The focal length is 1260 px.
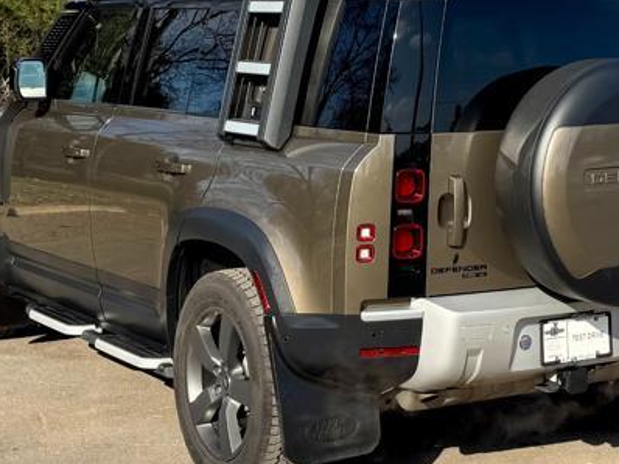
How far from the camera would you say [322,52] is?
4.45 metres

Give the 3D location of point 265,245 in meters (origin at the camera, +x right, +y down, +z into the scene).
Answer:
(-0.16, 0.05, 4.43)

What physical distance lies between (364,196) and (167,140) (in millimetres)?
1360

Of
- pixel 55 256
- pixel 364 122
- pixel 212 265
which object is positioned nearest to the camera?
pixel 364 122

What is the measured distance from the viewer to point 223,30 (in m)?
5.14

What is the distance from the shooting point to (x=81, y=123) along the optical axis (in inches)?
234

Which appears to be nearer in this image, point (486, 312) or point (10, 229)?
point (486, 312)

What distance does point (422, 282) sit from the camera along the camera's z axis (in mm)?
4215

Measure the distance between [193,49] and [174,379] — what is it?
1.38 meters

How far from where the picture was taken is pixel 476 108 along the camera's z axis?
4280 millimetres

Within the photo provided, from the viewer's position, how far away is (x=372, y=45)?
168 inches

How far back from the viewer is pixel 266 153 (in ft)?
14.9

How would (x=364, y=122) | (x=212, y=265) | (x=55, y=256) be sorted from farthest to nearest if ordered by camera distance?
(x=55, y=256)
(x=212, y=265)
(x=364, y=122)

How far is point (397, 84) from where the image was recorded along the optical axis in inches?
164

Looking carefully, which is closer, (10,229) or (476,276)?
(476,276)

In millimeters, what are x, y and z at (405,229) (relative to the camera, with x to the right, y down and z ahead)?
(316, -8, 4168)

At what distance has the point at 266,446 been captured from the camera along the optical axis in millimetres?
4521

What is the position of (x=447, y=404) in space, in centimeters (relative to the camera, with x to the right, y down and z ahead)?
(50, 62, 455)

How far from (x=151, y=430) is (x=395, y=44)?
227cm

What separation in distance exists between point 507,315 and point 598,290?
1.03ft

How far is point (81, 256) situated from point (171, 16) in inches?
47.7

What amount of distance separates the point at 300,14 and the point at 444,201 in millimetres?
840

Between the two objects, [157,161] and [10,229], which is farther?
[10,229]
